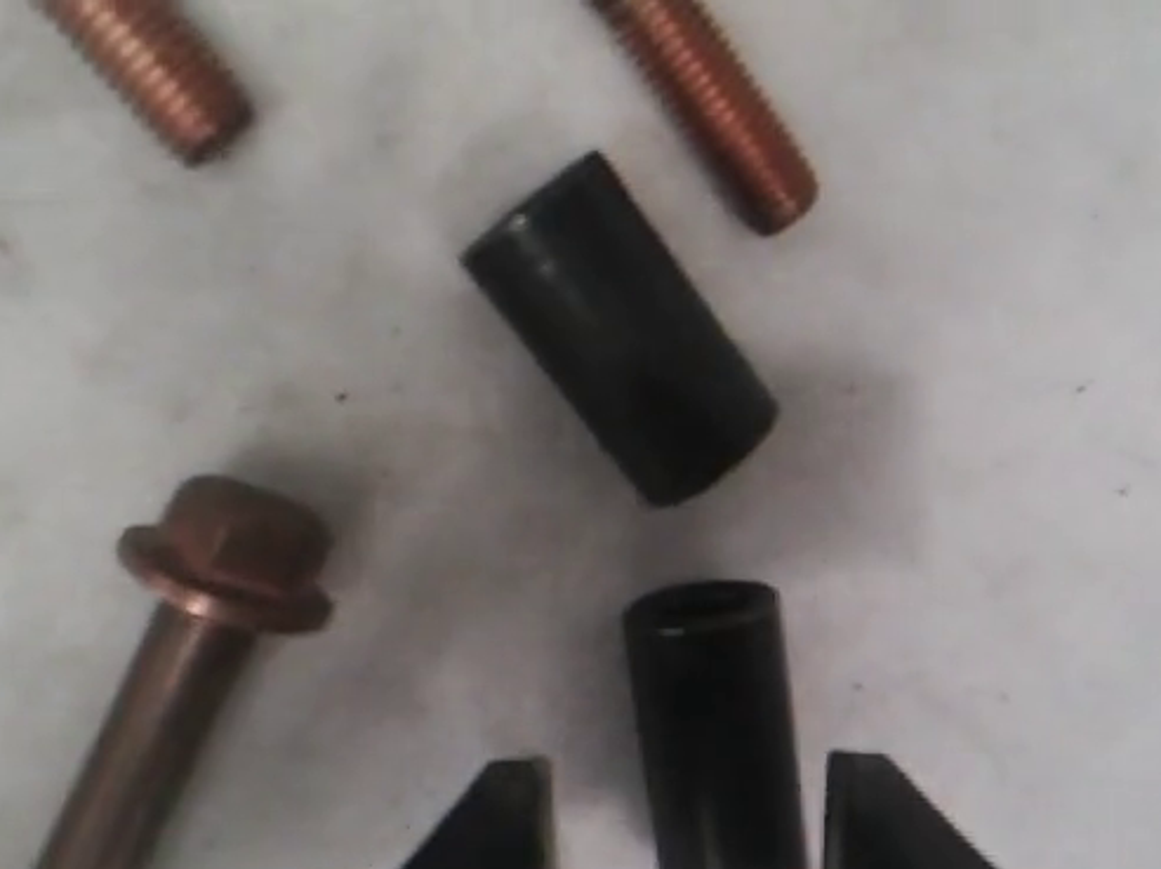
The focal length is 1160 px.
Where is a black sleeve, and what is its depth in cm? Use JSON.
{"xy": [717, 750], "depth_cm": 12.6}
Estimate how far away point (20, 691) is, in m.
0.12
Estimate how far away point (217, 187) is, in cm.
12.1
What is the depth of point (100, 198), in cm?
11.8
